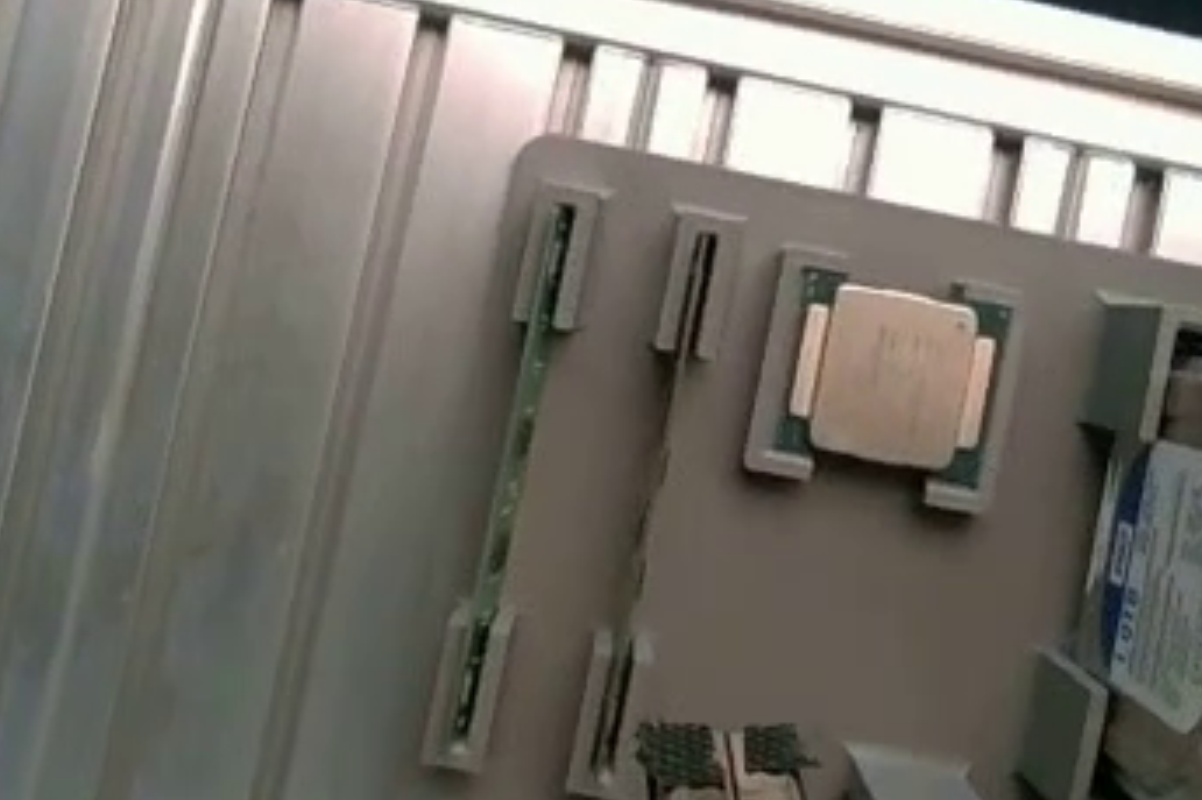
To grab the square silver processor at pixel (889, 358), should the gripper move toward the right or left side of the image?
right

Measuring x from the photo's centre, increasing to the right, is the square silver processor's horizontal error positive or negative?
positive

